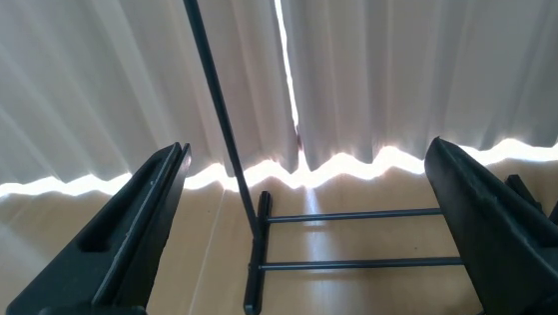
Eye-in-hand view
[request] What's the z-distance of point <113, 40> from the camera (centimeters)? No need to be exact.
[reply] 88 cm
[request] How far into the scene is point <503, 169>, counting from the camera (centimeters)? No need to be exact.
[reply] 96 cm
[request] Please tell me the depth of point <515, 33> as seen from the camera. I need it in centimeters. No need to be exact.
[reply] 78 cm
